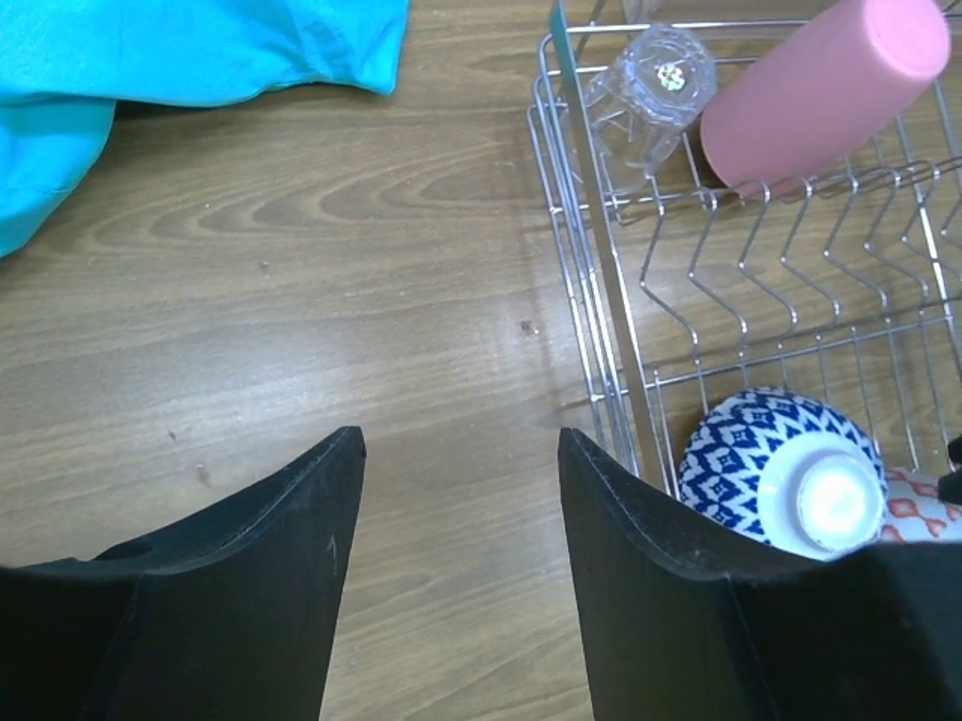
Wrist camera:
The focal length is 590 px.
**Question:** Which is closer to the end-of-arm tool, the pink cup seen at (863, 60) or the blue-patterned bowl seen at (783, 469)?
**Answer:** the blue-patterned bowl

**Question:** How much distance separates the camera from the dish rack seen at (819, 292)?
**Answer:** approximately 40.9 cm

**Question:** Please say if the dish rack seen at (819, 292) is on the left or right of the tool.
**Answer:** right

